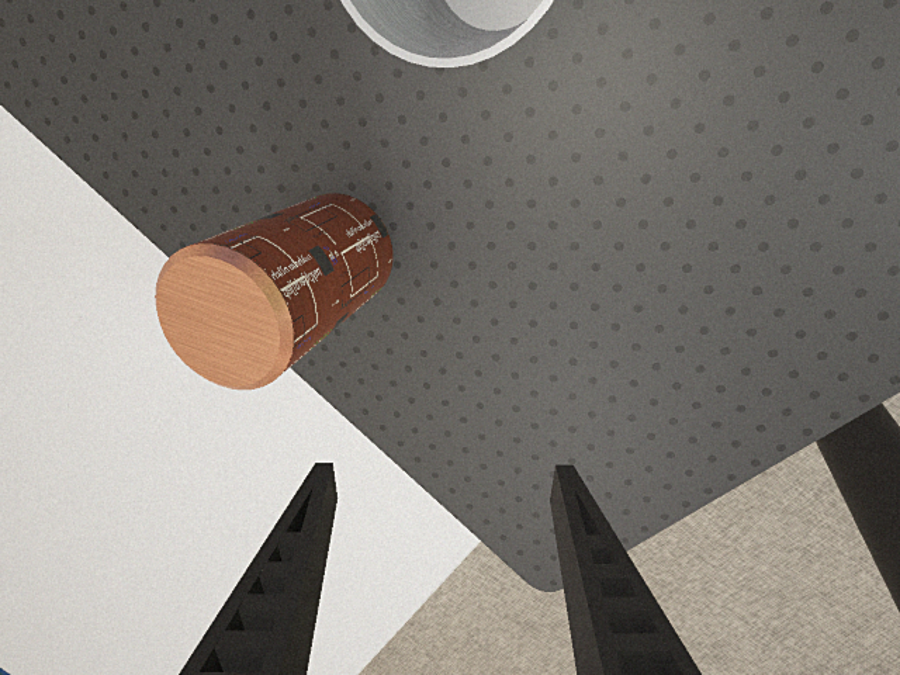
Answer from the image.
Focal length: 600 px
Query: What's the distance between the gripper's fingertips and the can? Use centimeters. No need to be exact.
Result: 14 cm
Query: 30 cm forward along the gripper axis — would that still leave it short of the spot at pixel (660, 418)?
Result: No
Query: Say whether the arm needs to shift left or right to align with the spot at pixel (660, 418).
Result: Right
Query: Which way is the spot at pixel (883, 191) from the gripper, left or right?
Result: Right
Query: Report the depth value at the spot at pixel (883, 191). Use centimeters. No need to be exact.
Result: 27 cm
